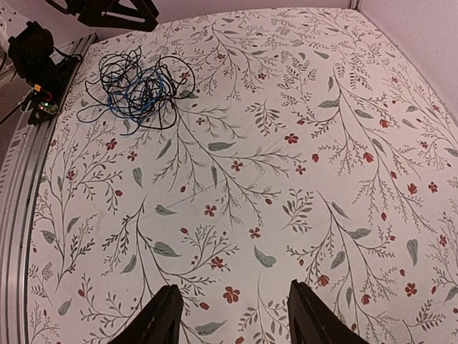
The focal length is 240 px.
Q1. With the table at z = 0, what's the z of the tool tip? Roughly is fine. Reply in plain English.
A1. I'd estimate 143 mm.

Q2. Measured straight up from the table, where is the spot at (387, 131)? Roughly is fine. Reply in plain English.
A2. It's 0 mm up.

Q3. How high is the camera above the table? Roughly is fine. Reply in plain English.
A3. The camera is at 250 mm.

